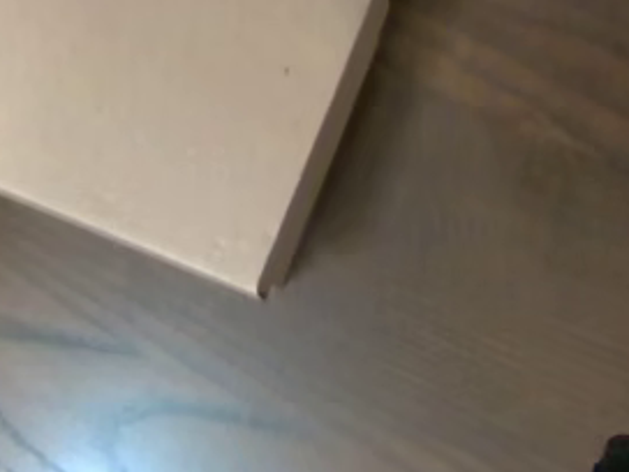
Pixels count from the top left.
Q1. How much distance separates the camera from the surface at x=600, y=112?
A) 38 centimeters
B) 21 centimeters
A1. A) 38 centimeters

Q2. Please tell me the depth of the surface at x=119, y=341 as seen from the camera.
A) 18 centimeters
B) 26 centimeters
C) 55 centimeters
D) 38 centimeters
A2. D) 38 centimeters

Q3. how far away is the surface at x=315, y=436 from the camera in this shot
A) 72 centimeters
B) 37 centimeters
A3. B) 37 centimeters

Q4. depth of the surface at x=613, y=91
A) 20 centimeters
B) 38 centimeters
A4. B) 38 centimeters

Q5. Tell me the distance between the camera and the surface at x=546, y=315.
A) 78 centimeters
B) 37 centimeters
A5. B) 37 centimeters

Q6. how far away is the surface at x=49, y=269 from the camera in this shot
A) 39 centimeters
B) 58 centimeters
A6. A) 39 centimeters

